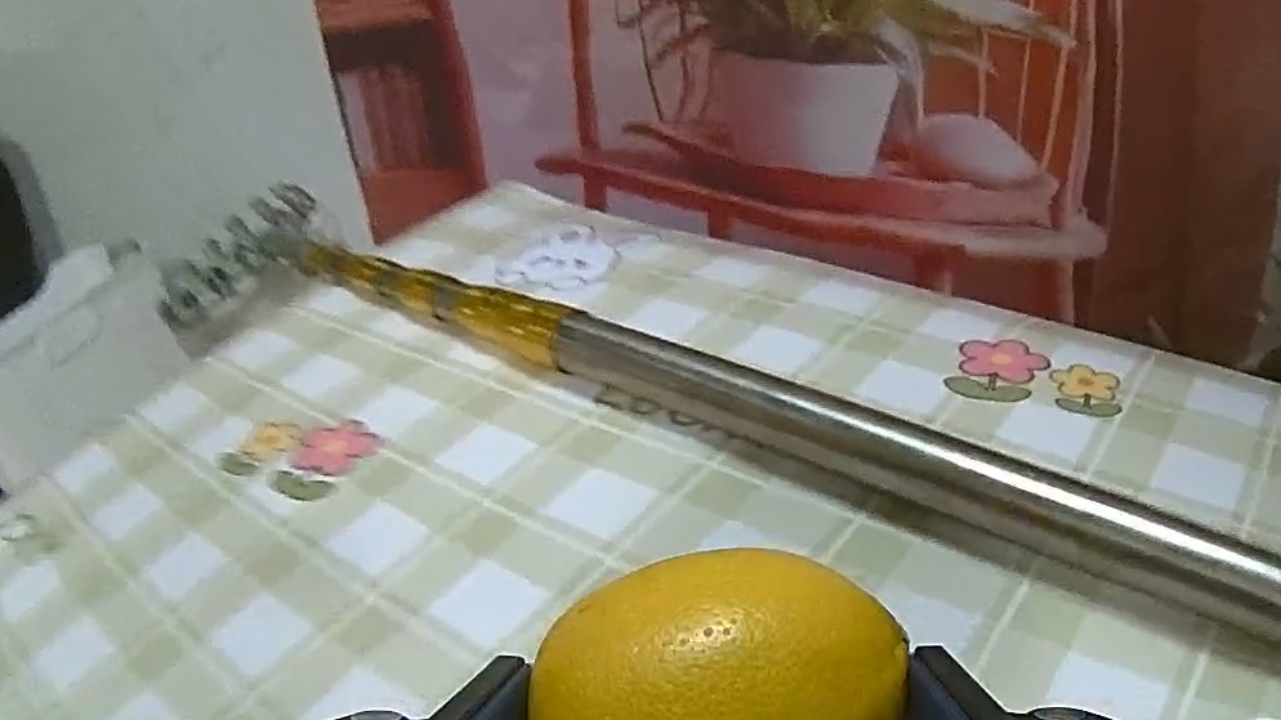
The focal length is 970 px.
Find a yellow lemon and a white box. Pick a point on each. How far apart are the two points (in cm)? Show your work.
Yellow lemon: at (719, 712), depth ≈ 12.1 cm
White box: at (56, 371), depth ≈ 99.4 cm
Offset in the image plane ≈ 84.5 cm
Depth offset = 99.4 - 12.1 = 87.3 cm
Distance = √(offset in the image plane² + depth offset²) = √(84.5² + 87.3²) = 121.5 cm
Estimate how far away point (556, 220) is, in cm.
60.6
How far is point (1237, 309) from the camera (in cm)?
56.8
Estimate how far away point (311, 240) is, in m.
0.58
